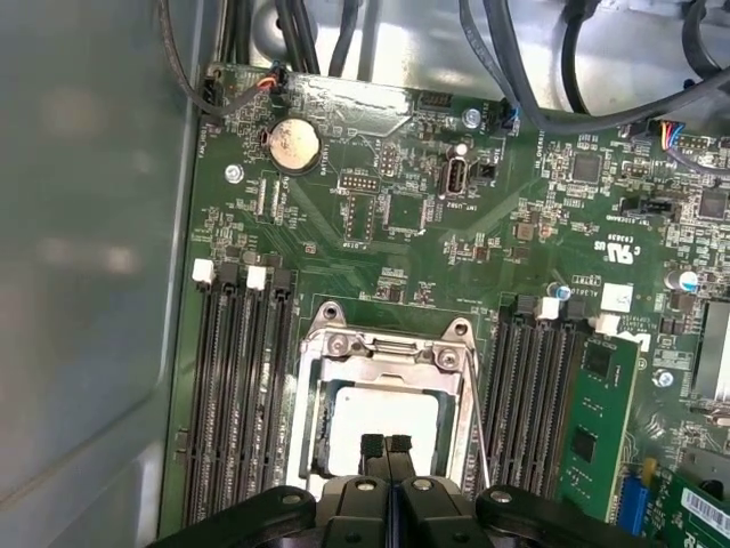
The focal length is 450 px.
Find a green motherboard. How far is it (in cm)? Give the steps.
Position in the image: (394, 204)
Edge pixels: (183, 304), (705, 304)
Span in pixels = 705 − 183 = 522 px
Actual span ≈ 22.5 cm
Depth = focal length × actual span / span in pixels = 450 × 22.5 / 522 = 19.4 cm
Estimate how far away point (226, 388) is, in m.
0.19
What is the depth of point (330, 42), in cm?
19.8
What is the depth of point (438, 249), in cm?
19.1
